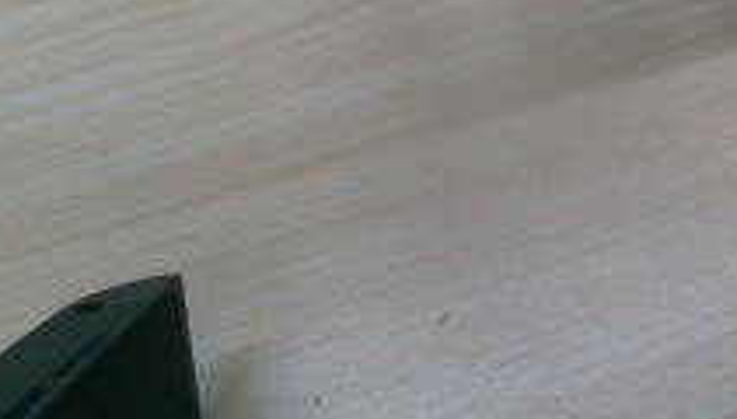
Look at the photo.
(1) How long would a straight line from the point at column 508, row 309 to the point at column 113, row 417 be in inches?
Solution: 2.2 inches
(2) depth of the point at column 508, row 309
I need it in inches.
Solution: 4.3 inches
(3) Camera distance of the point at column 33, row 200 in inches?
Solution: 5.1 inches
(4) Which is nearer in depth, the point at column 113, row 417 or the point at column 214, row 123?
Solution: The point at column 113, row 417
